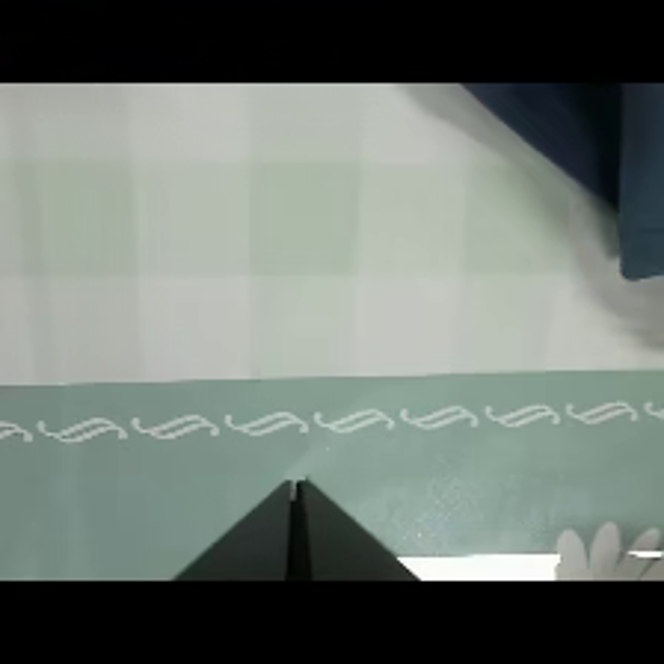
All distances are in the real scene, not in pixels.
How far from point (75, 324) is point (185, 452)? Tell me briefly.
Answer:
The real-world distance between point (185, 452) and point (75, 324) is approximately 6.8cm.
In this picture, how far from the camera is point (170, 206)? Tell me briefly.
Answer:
The range from the camera to point (170, 206) is 24.8cm.
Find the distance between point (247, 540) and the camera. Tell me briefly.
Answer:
Looking through the camera, point (247, 540) is about 14.8cm away.
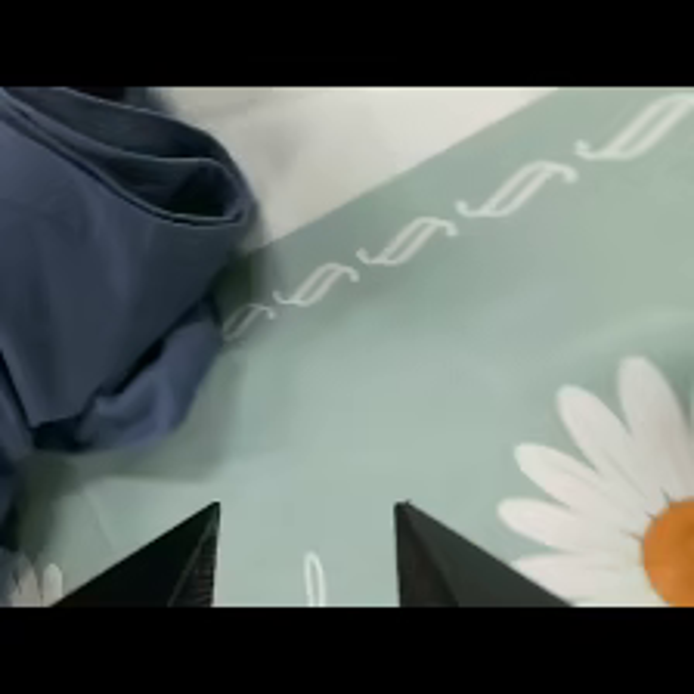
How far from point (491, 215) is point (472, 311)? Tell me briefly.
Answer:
The real-world distance between point (472, 311) and point (491, 215) is approximately 2.9cm.
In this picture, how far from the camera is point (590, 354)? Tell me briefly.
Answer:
The range from the camera to point (590, 354) is 20.6cm.
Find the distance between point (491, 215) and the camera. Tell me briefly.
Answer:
Looking through the camera, point (491, 215) is about 20.9cm away.
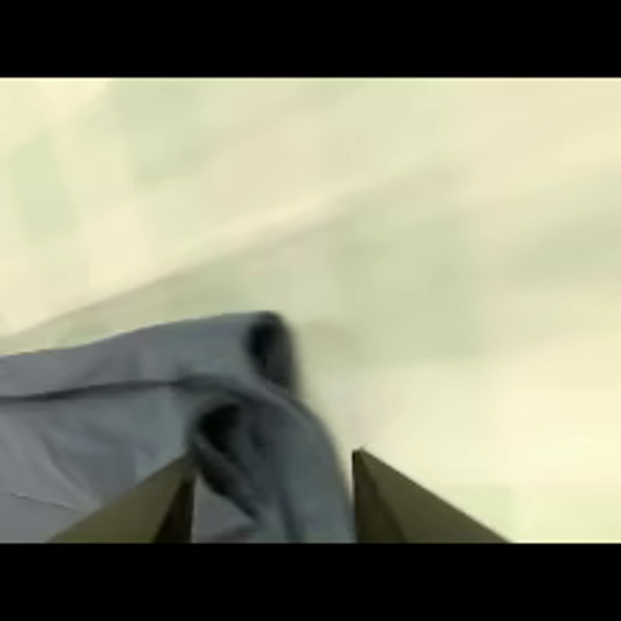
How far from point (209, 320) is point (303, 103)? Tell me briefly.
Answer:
The real-world distance between point (303, 103) and point (209, 320) is approximately 8.5cm.
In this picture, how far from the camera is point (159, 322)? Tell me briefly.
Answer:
The range from the camera to point (159, 322) is 25.7cm.
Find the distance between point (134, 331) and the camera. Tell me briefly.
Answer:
Looking through the camera, point (134, 331) is about 26.3cm away.
